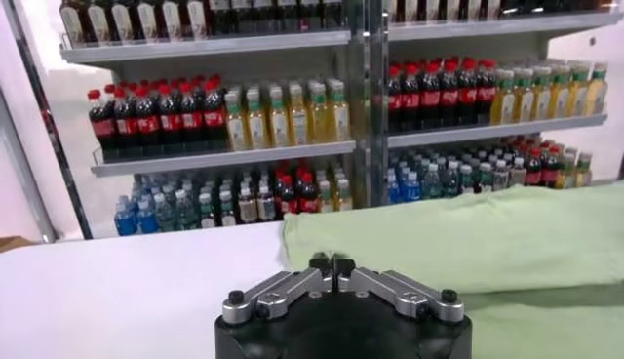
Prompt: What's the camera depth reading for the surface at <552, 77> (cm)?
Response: 117.6

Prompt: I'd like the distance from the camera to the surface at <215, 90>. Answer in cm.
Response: 106.0

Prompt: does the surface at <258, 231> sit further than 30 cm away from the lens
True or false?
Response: true

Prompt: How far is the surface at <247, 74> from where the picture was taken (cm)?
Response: 130.3

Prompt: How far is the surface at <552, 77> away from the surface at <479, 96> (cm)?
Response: 29.8

